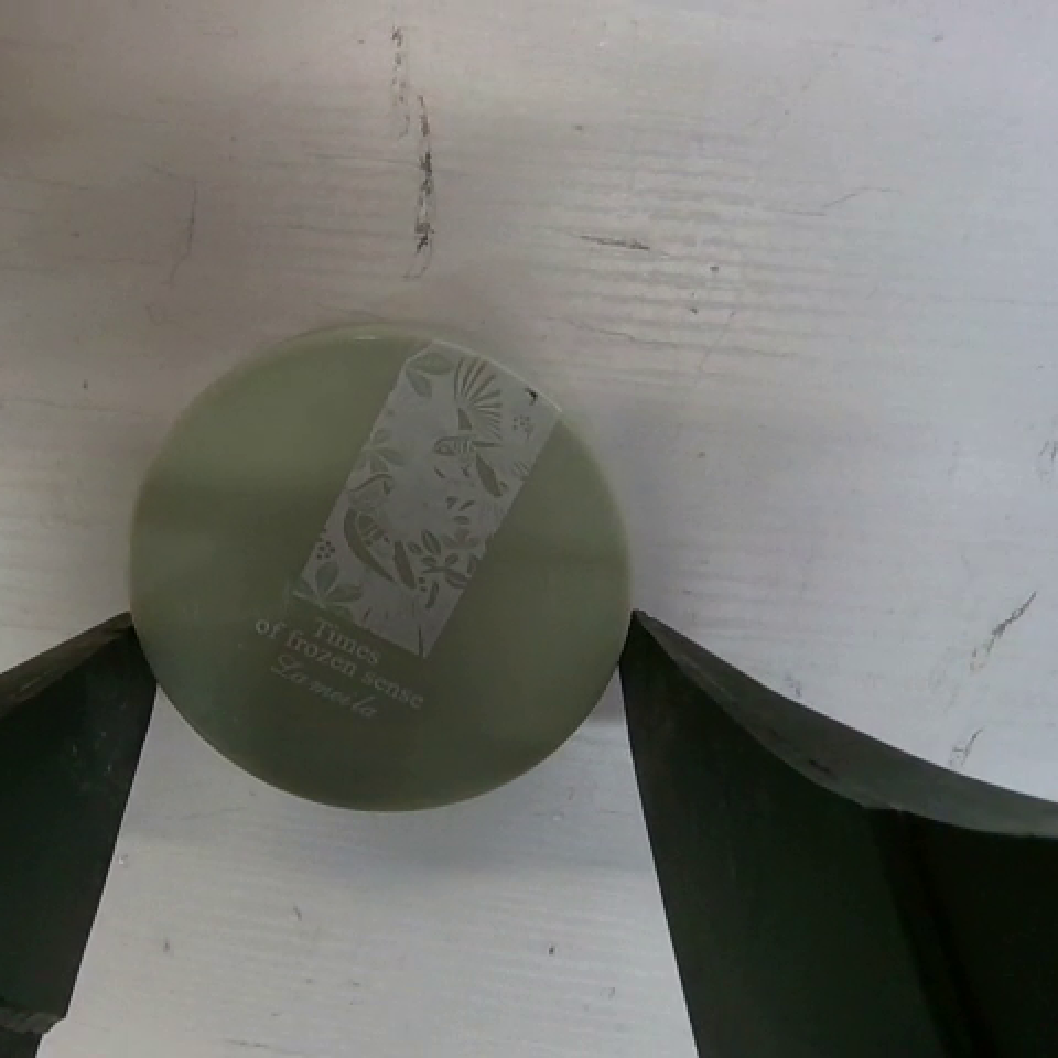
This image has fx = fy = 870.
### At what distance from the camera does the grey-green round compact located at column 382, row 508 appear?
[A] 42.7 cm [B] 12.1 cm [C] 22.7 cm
B

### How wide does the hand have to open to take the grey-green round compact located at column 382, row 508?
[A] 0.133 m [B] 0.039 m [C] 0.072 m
C

